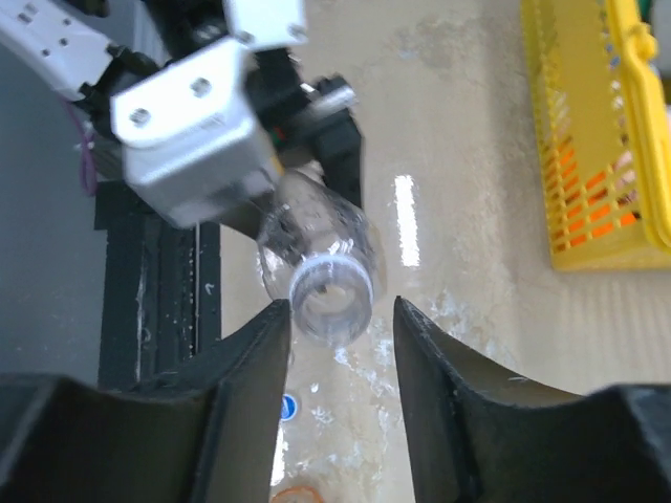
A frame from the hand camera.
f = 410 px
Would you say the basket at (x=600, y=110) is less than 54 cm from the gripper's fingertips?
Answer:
Yes
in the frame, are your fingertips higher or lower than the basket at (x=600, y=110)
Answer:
Lower
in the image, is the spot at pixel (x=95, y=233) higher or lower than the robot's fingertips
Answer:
Higher
